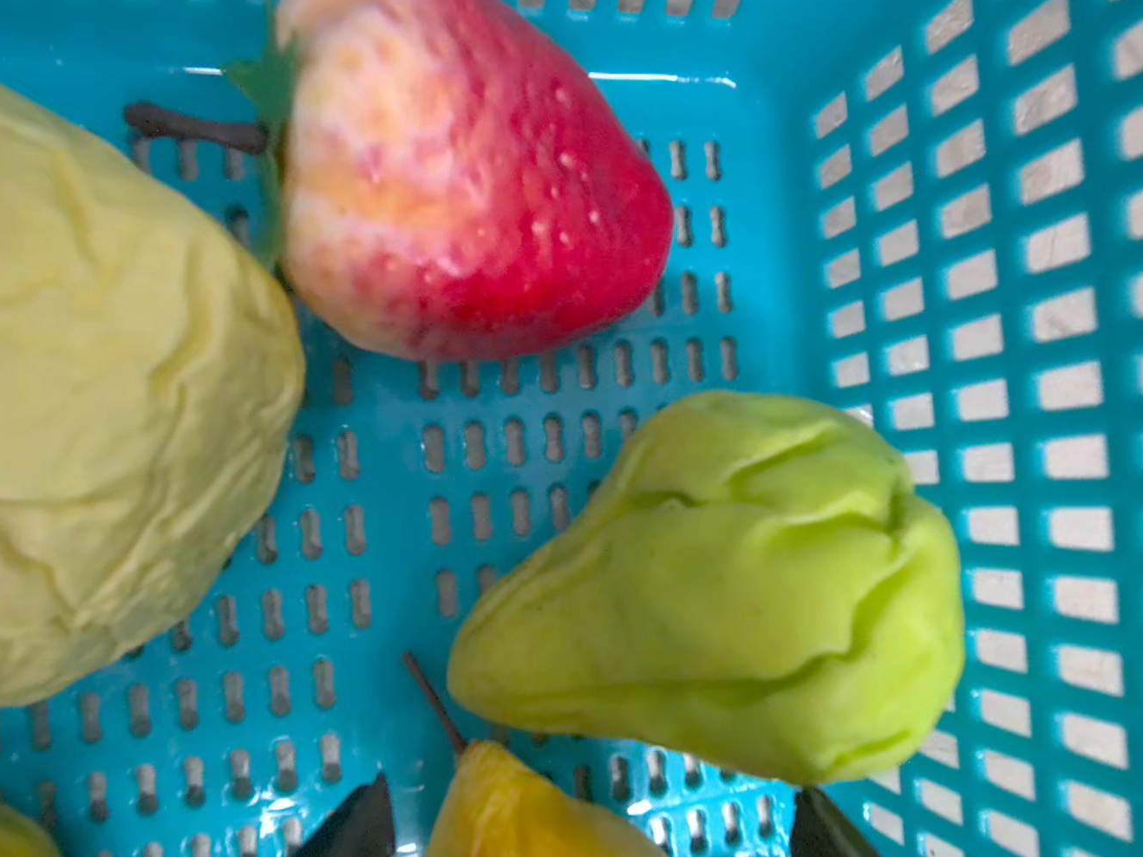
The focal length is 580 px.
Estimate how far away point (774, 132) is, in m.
0.141
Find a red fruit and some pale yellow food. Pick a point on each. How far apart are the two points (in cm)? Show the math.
Red fruit: at (480, 210), depth ≈ 8.5 cm
Pale yellow food: at (46, 354), depth ≈ 6.7 cm
Difference in the image plane ≈ 5.2 cm
Depth difference = 8.5 - 6.7 = 1.8 cm
Straight-line distance = √(difference in the image plane² + depth difference²) = √(5.2² + 1.8²) = 5.5 cm
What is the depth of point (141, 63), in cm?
11.8
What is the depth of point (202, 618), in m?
0.122
